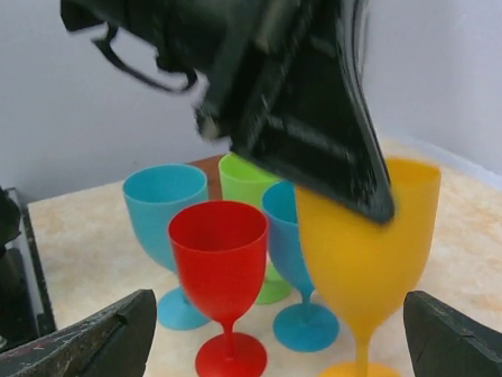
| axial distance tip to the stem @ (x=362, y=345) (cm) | 6 |
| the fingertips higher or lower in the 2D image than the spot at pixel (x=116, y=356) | higher |
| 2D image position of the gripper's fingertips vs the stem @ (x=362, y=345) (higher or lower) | higher |
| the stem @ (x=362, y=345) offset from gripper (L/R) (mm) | right 52 |
